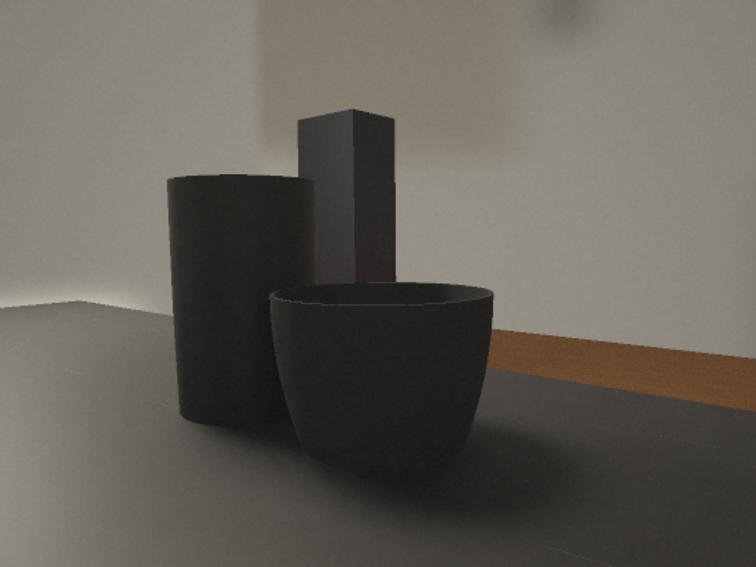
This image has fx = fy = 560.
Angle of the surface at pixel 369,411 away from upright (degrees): 12 degrees
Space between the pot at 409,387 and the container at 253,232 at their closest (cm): 0.6 cm
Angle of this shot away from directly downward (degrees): 85 degrees
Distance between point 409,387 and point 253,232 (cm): 18.0 cm
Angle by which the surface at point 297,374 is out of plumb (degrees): 9 degrees
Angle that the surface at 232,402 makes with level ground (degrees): 88 degrees
